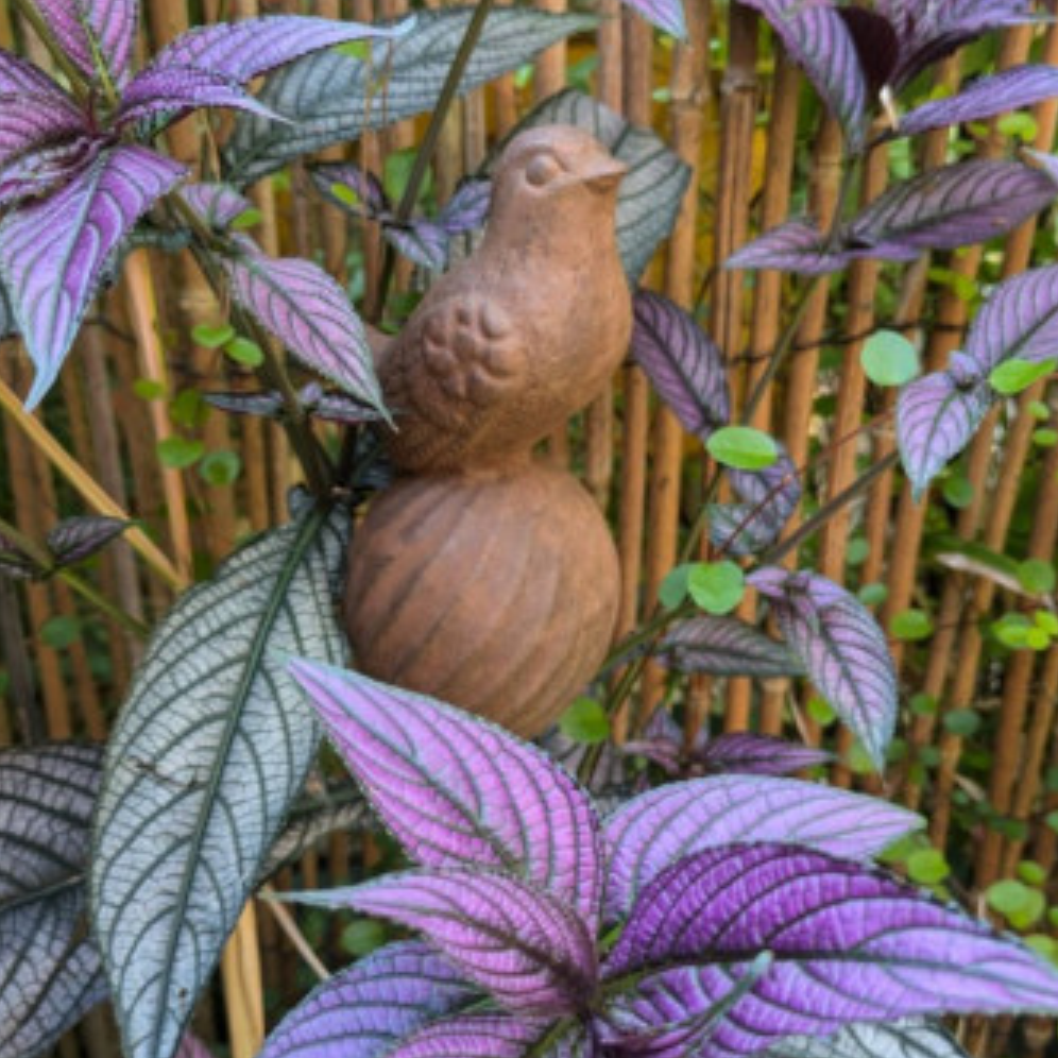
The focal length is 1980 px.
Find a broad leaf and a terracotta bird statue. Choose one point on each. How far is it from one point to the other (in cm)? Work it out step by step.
Broad leaf: pixel (205, 782), depth: about 52.6 cm
Terracotta bird statue: pixel (473, 441), depth: about 55.5 cm
Offset across the image: about 11.6 cm
Depth offset = 55.5 - 52.6 = 2.9 cm
Total distance = sqrt(offset across the image^2 + depth offset^2) = sqrt(11.6^2 + 2.9^2) = 12.0 cm
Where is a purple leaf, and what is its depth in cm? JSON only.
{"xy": [817, 948], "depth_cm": 39.9}
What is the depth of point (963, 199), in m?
0.650
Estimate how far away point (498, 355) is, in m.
0.532
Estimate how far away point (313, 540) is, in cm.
58.5
